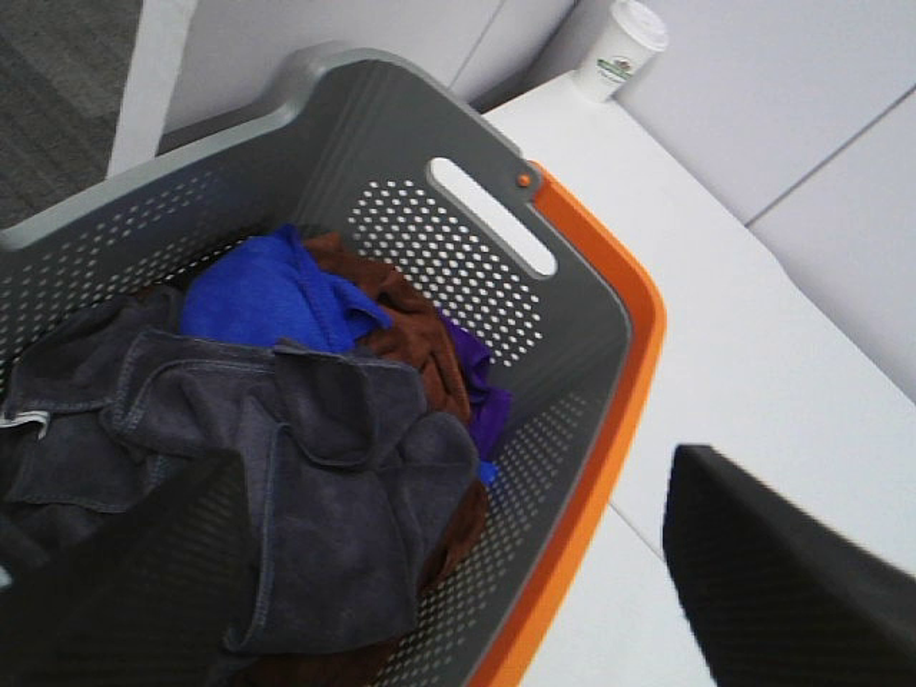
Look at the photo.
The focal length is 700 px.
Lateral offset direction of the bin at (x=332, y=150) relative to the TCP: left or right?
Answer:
Left
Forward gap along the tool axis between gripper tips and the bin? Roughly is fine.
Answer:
About 0.41 m
